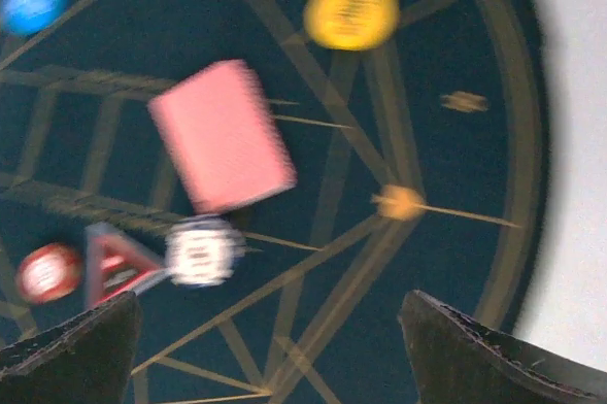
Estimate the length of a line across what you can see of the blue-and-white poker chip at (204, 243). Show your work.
Actual span: about 4.8 cm
Opposite edges: (204, 215), (204, 285)
Span in the image = 285 - 215 = 70 px
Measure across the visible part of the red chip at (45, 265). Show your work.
Actual span: about 4.1 cm
Opposite edges: (37, 249), (61, 296)
Span in the image = sqrt((61 - 37)^2 + (296 - 249)^2) = 53 px
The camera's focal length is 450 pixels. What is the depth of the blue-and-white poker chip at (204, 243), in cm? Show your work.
Depth = focal length * actual span / span in the image = 450 * 4.8 / 70 = 30.9 cm
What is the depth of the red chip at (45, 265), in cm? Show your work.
Depth = focal length * actual span / span in the image = 450 * 4.1 / 53 = 34.8 cm
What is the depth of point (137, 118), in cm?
34.9
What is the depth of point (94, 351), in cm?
11.2
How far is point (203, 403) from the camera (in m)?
0.309
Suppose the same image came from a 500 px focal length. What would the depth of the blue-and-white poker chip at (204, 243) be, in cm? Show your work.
Depth = focal length * actual span / span in the image = 500 * 4.8 / 70 = 34.3 cm
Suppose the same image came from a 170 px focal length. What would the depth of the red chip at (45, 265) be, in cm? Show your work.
Depth = focal length * actual span / span in the image = 170 * 4.1 / 53 = 13.2 cm
